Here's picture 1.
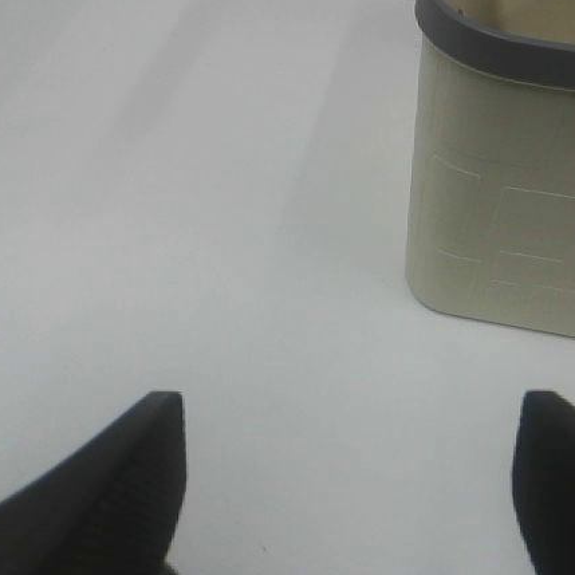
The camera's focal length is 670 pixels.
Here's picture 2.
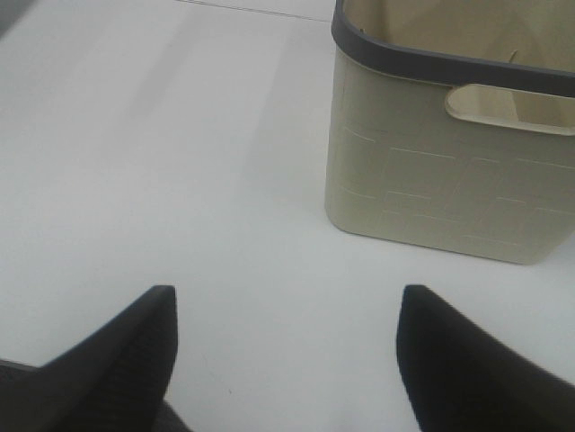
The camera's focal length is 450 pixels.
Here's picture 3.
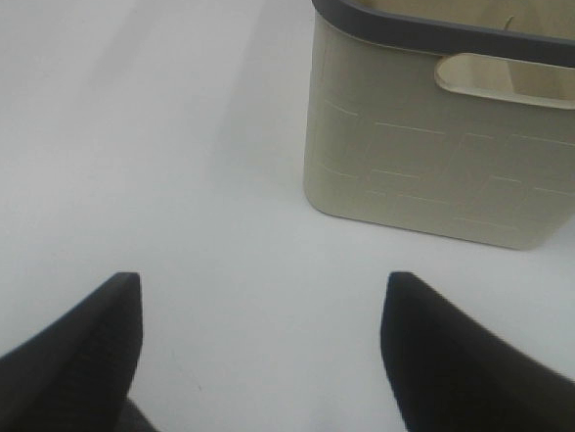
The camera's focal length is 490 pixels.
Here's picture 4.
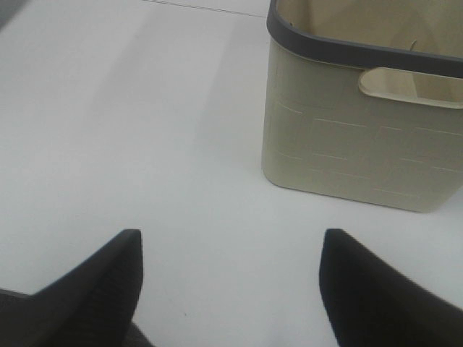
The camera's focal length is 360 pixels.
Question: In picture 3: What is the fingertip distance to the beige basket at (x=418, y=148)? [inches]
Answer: Approximately 8.9 inches.

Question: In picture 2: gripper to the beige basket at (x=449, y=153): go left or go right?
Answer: Right.

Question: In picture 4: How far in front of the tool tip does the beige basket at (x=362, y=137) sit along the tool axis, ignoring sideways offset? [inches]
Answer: Approximately 7.7 inches.

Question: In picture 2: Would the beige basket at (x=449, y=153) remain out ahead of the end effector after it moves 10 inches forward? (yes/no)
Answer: No.

